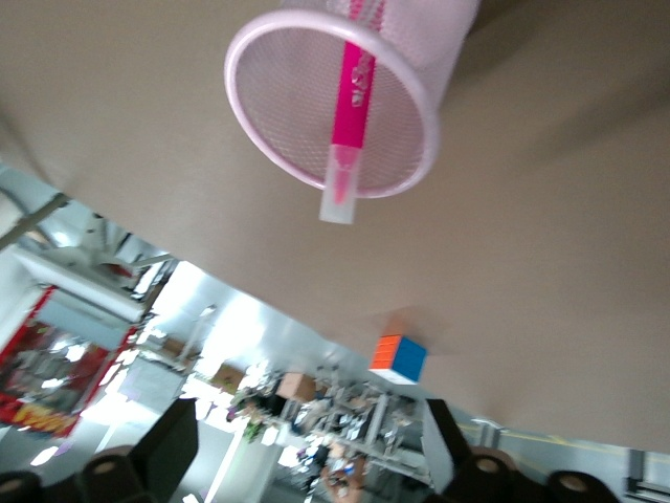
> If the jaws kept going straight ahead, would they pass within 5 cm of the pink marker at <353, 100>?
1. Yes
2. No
2
